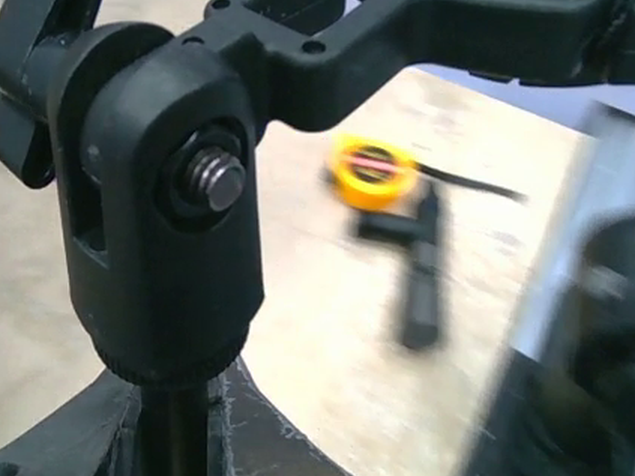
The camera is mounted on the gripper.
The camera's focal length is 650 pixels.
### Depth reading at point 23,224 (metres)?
0.418 m

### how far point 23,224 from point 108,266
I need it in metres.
0.386 m

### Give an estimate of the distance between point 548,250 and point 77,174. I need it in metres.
0.452 m

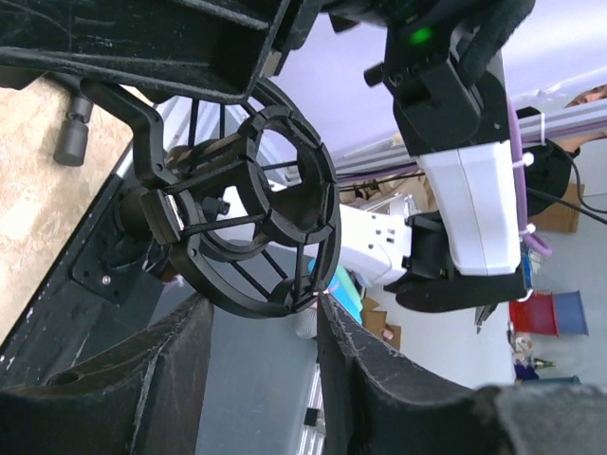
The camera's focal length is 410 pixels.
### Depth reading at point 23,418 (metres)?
0.040 m

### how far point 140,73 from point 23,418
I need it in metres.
0.093 m

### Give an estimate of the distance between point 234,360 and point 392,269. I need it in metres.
0.305 m

